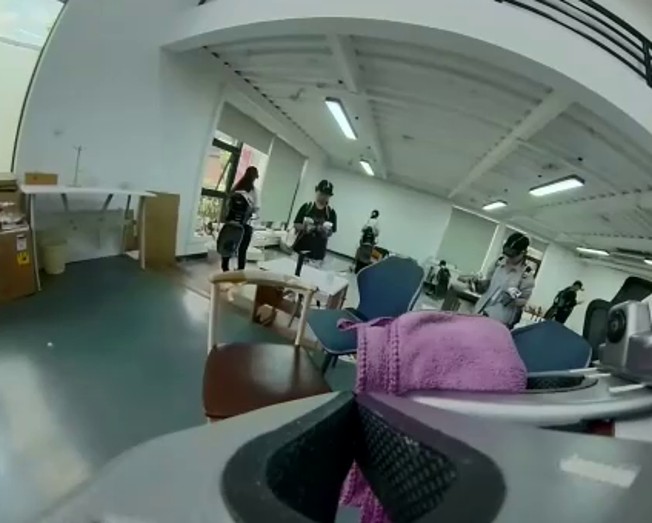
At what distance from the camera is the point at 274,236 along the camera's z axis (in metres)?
5.134

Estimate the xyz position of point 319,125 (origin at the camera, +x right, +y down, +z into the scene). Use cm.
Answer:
(-16.9, -262.1, 419.2)

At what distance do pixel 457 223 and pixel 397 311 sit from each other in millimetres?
4719

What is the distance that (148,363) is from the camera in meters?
1.000

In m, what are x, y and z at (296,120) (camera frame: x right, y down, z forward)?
(-0.621, -2.759, 4.249)

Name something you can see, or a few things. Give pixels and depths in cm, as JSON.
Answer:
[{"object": "cloth", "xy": [446, 353], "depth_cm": 9.3}, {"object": "chair seat", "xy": [260, 377], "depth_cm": 66.3}]

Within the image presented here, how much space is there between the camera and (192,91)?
7.822 feet

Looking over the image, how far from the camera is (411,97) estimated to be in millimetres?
2287

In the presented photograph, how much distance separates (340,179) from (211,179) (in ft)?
9.742

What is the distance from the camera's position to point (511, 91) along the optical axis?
1459 mm

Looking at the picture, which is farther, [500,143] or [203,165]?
[203,165]

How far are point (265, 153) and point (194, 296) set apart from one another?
3.543 metres

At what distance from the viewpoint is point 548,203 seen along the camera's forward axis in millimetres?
3316

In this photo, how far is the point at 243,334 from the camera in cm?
152.9

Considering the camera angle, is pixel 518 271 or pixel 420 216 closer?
pixel 518 271

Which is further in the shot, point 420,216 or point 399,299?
point 420,216

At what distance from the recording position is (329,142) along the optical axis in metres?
5.042

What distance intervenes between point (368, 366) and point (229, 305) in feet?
6.792
